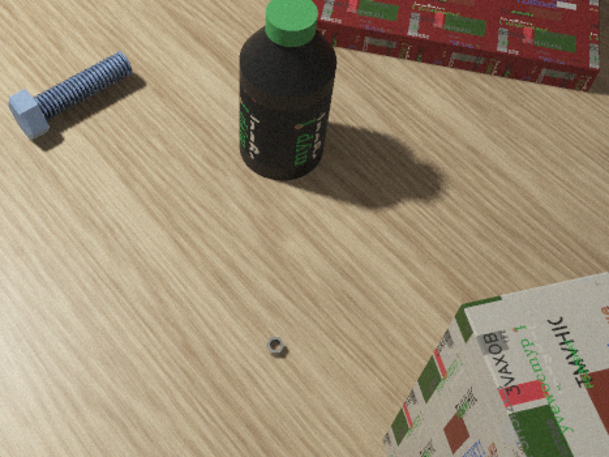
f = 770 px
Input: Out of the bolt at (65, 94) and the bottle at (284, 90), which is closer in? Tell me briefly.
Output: Should be the bottle.
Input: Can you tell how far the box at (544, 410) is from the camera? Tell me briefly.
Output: Around 27.0 centimeters.
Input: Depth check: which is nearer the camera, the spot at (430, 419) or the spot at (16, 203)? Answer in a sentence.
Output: The spot at (430, 419) is the nearer one.
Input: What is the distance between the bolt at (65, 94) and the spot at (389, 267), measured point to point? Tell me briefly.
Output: Roughly 25.6 centimeters.
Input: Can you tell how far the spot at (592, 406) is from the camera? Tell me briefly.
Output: 27.2 centimeters, roughly.
